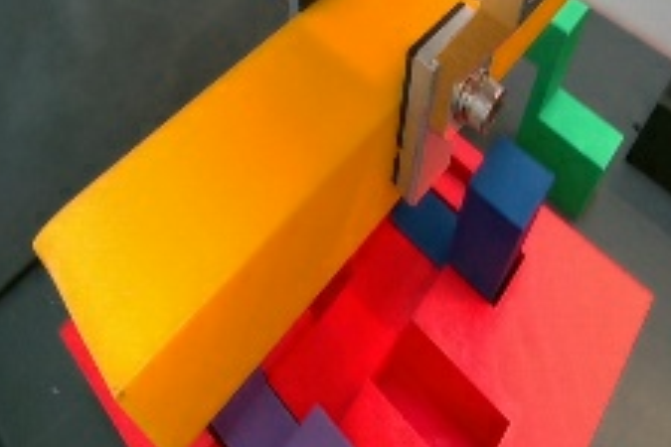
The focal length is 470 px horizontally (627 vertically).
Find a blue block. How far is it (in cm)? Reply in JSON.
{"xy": [502, 201], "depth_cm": 21.5}
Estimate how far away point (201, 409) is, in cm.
12.1
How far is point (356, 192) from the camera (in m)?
0.136
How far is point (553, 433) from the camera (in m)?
0.225
